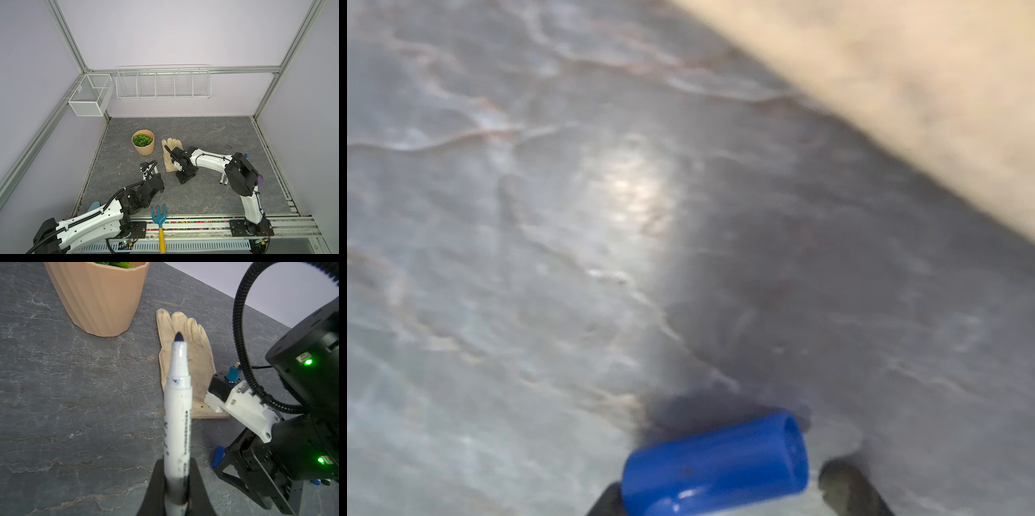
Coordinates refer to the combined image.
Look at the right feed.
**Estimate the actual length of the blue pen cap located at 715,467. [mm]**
36 mm.

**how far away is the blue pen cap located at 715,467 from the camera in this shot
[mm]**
83 mm.

